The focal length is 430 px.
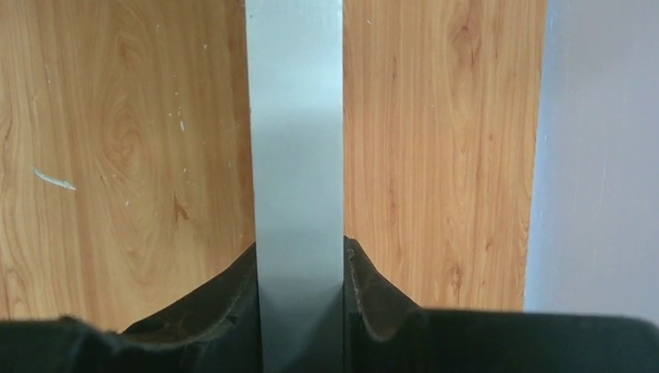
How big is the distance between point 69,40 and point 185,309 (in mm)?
310

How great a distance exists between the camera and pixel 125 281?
0.35 m

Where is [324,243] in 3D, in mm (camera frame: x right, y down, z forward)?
(-1, 14, 104)

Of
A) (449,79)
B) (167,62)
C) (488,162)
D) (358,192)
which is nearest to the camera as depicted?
(167,62)

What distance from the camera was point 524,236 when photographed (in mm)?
637

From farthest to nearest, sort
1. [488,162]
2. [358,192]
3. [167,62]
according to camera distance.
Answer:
1. [488,162]
2. [358,192]
3. [167,62]

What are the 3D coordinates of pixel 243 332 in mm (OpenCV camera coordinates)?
(-18, 31, 87)

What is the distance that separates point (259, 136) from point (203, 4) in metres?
0.31

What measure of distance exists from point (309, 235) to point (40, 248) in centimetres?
30.8

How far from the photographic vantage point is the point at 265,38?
94 mm

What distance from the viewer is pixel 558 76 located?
1.925 feet

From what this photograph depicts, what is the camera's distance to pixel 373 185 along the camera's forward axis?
47.6cm

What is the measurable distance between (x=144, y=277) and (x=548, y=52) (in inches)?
22.88

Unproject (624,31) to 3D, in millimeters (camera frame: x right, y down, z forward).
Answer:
(352, -185, 514)

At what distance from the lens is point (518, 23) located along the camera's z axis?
558 mm

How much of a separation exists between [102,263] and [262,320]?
0.968 feet

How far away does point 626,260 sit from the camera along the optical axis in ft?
1.78

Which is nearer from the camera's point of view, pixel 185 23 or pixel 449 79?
pixel 185 23

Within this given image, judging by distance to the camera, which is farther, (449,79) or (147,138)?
(449,79)

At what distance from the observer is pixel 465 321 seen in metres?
0.03

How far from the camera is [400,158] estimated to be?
490mm

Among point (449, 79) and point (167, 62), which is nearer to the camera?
point (167, 62)

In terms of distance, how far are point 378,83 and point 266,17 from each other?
380 millimetres
